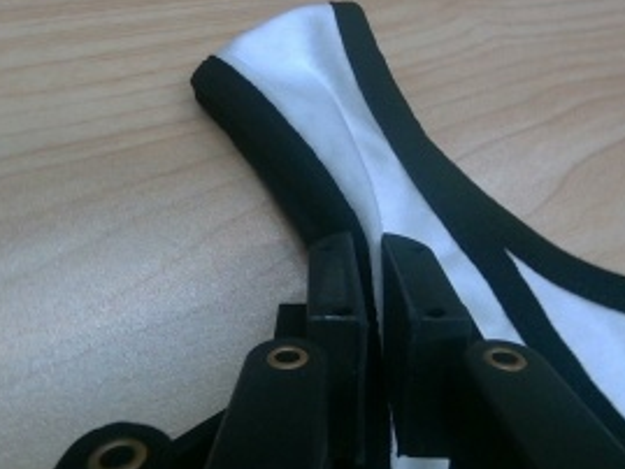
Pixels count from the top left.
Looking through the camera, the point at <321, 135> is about 0.112 m away.
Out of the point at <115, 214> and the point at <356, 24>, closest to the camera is the point at <115, 214>.
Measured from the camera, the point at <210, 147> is 0.122 m away.
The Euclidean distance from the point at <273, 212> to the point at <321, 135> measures 0.020 m.
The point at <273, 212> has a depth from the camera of 0.112 m.
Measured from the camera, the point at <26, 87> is 0.124 m away.
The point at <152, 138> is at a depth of 0.124 m.
